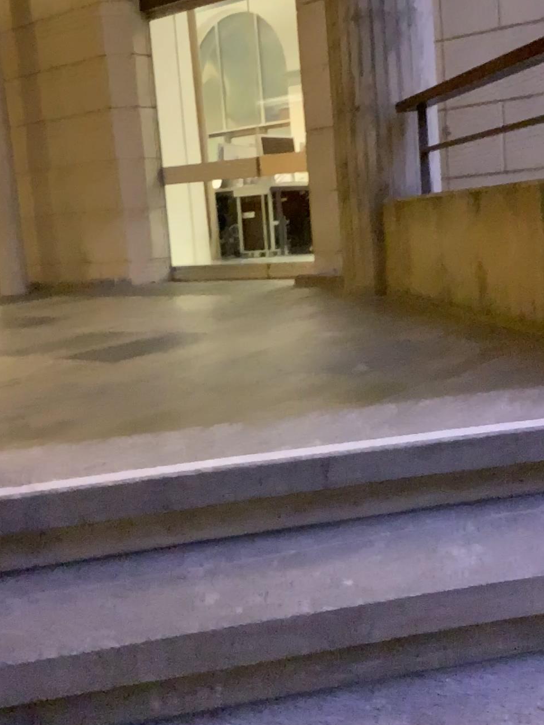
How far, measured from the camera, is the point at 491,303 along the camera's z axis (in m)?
3.19

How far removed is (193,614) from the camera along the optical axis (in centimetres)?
144

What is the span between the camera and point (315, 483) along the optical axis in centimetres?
175

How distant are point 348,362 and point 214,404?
599mm

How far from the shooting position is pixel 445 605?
1.47m

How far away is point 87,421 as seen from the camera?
214cm

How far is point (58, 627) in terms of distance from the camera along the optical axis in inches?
56.5

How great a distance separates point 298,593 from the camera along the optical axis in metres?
1.48

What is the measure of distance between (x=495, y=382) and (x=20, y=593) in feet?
4.03

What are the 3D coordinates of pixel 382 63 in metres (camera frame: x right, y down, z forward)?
(0.53, -1.44, 4.24)

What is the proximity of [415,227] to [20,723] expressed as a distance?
9.66 ft

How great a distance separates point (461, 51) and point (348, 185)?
1108 millimetres

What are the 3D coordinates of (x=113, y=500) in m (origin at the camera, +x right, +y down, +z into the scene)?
(-0.29, 0.25, 1.67)

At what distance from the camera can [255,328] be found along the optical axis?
3.54m

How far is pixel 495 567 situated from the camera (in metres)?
1.51

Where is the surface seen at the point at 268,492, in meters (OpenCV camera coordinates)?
(-0.01, 0.25, 1.74)

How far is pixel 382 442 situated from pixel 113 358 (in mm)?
1530
